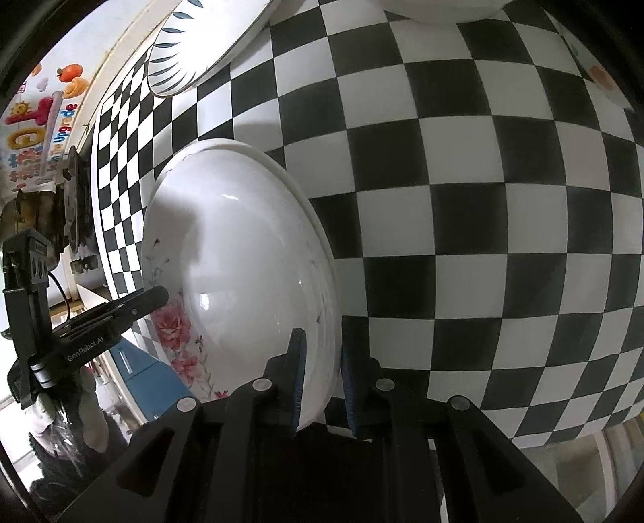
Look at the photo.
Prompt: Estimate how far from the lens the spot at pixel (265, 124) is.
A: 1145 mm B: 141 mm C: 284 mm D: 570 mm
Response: B: 141 mm

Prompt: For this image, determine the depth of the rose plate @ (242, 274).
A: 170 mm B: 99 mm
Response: A: 170 mm

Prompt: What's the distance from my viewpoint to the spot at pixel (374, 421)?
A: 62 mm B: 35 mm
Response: A: 62 mm

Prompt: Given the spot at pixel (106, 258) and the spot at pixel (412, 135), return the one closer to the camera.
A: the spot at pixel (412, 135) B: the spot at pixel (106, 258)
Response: A: the spot at pixel (412, 135)

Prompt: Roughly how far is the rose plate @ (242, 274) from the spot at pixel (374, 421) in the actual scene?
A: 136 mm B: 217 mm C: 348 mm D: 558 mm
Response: A: 136 mm

